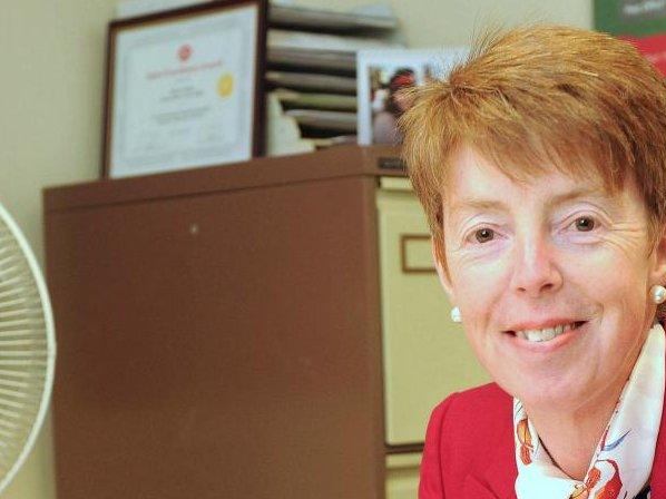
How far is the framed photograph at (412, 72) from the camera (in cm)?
248.1
